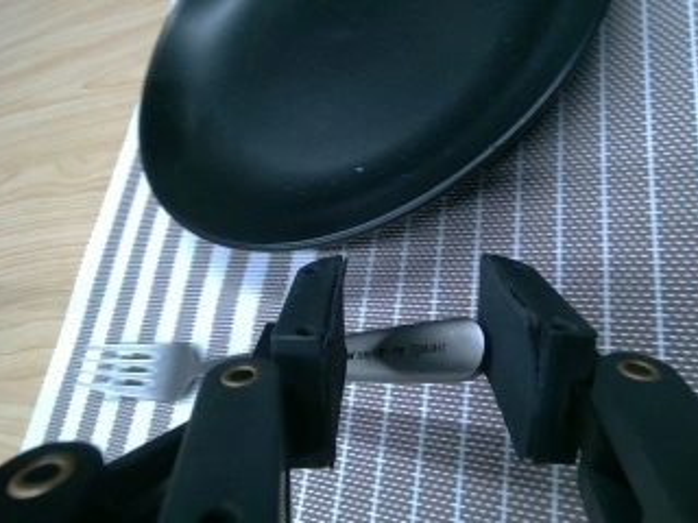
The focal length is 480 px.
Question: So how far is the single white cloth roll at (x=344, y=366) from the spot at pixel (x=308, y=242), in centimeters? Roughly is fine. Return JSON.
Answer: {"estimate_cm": null}

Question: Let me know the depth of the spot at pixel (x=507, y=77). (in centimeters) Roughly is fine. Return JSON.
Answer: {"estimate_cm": 15}

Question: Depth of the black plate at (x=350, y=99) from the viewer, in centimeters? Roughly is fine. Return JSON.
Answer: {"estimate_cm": 19}

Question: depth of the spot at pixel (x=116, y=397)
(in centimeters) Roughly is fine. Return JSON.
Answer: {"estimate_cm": 21}

